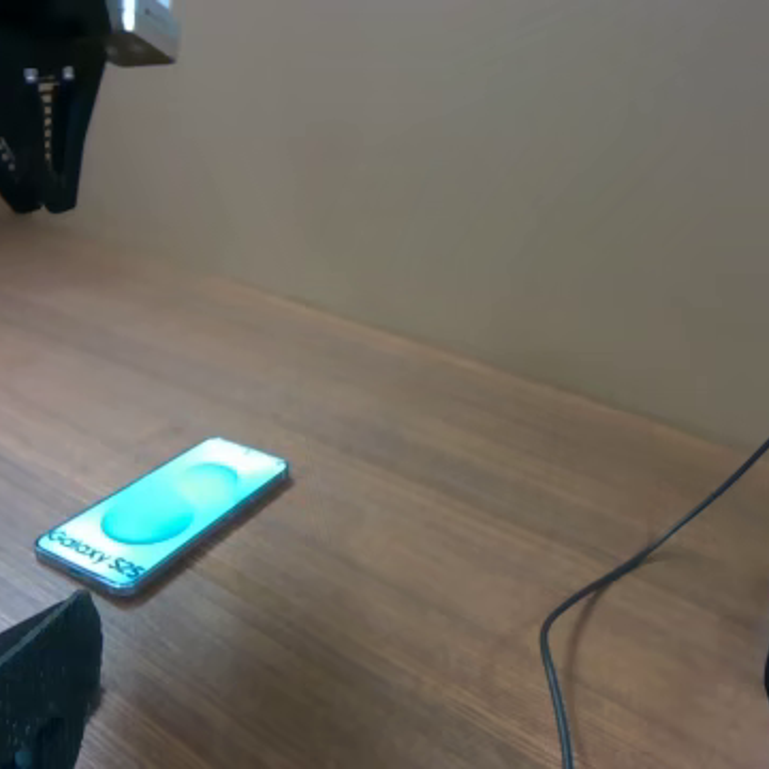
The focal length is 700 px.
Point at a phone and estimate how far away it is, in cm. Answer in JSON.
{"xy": [150, 522], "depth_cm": 38.6}
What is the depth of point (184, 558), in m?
0.376
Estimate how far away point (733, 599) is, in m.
0.404
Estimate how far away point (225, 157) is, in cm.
76.7
